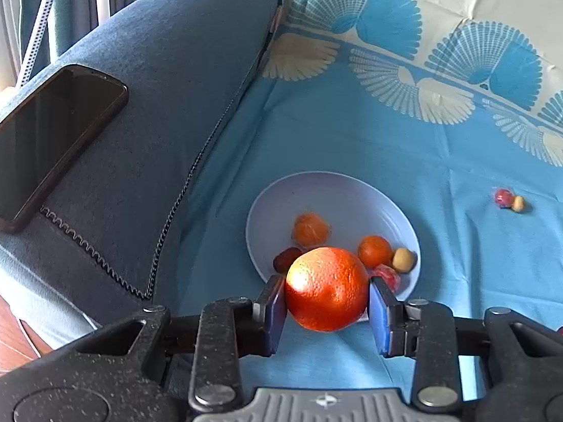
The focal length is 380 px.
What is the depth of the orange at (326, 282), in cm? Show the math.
Actual span ≈ 3.3 cm
Edges: (325, 331), (327, 247)
Apparent span = √((327 − 325)² + (331 − 247)²) = 84 px
Depth = focal length × actual span / apparent span = 380 × 3.3 / 84 = 14.9 cm
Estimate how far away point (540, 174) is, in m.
0.636
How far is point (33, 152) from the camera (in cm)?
20.6
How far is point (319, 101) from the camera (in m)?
0.611
